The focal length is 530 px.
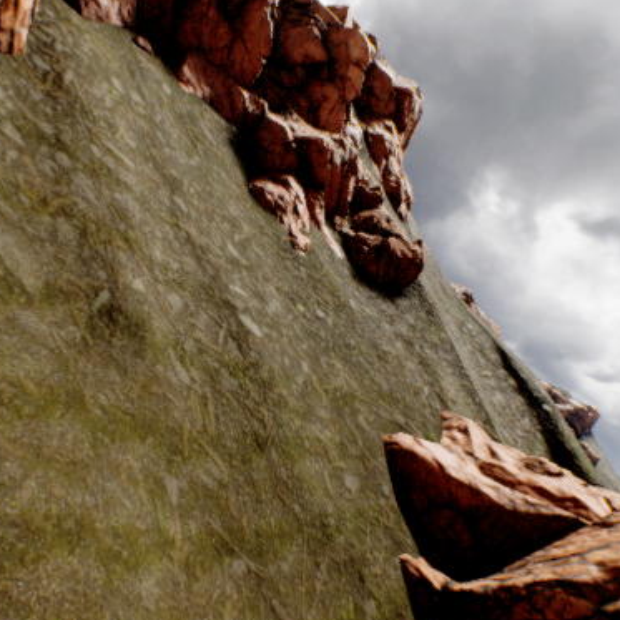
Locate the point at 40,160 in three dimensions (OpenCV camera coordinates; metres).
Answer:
(-9.61, -5.33, 18.23)

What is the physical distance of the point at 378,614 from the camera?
20238 mm

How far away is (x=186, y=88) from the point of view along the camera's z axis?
3498 cm

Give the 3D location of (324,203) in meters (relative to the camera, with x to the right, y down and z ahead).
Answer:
(1.10, -8.70, 43.78)

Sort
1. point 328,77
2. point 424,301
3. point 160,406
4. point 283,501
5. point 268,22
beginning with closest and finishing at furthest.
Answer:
point 160,406, point 283,501, point 268,22, point 424,301, point 328,77

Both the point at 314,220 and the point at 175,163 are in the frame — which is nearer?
the point at 175,163

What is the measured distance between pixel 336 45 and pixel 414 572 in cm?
4615

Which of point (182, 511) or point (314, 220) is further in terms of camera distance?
point (314, 220)

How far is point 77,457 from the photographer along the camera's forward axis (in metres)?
13.6

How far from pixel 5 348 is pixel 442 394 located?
30.5 metres

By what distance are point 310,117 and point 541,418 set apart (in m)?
41.6

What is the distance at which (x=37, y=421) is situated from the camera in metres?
13.1

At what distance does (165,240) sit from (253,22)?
2432 centimetres

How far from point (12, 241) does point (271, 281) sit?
16847mm

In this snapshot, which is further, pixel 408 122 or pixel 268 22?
pixel 408 122

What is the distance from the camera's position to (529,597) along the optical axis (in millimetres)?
19544

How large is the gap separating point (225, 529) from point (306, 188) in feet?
97.8

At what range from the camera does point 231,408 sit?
20.9m

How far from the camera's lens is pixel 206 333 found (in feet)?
72.9

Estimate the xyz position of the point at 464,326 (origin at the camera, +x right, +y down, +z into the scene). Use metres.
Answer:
(18.40, 2.00, 65.85)

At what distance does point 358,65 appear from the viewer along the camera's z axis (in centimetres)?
5086

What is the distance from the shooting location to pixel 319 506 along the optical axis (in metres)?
21.5

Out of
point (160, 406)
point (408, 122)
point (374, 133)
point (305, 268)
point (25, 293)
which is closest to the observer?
point (25, 293)
